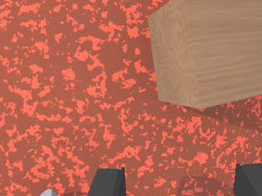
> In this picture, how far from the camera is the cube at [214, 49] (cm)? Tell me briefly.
It's about 10.1 cm away.
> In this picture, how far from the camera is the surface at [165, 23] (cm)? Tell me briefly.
It's about 11.9 cm away.
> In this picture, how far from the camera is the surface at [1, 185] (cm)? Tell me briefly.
It's about 12.6 cm away.
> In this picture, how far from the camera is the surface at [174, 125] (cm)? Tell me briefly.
It's about 14.8 cm away.
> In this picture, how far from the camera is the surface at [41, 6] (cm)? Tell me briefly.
It's about 12.6 cm away.
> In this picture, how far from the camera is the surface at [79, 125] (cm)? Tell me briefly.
It's about 13.5 cm away.
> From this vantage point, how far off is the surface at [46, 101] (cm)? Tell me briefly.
Somewhere near 13.0 cm.
